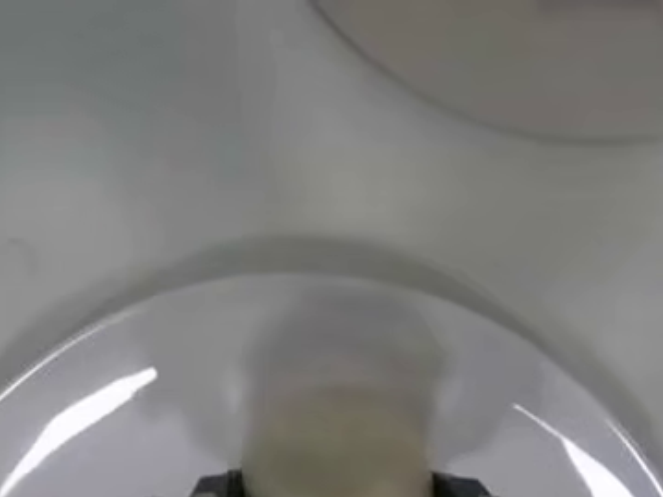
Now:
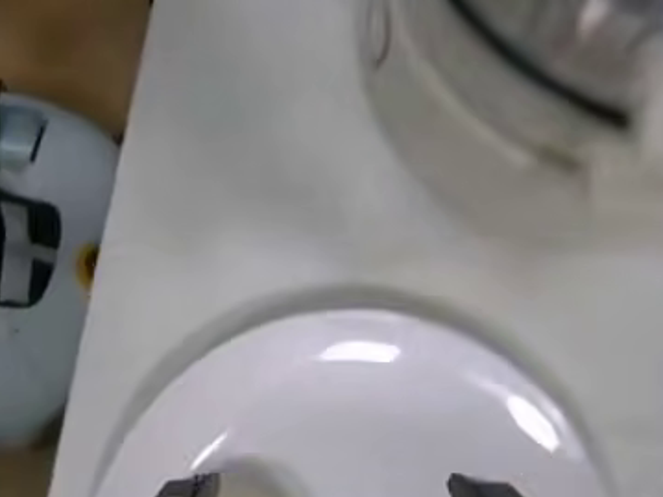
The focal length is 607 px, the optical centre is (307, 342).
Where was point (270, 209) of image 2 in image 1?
[129, 128]
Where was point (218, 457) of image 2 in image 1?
out of view
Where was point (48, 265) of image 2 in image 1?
out of view
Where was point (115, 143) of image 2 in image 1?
hidden
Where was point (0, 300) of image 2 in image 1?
out of view
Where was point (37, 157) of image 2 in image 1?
out of view
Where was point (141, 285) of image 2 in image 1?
out of view
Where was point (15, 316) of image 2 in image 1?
out of view
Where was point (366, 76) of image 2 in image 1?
out of view
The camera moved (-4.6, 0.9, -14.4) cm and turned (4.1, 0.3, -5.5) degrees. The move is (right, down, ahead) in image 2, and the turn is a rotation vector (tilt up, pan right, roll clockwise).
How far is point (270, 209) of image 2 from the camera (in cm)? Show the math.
Match in image 1: (129, 128)
Lens distortion: small
Corrected for the turn = (129, 128) rotated by (-4.1, -0.3, 5.5) degrees = (149, 160)
Shift in x = 149 − 270 = -121 px
Pixels from centre = 149 − 307 = -158 px
Depth = (focal length × move right − pixels from centre × move ahead) / shift = (607 × (-4.6) − (-158) × (-14.4)) / (-121) = (-2792.2 − 2275.2) / (-121) = -5067.4 / (-121) = 41.9 cm
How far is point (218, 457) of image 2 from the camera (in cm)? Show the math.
Match in image 1: out of view, so can't triangulate
Estimated depth ≈ 37.0 cm
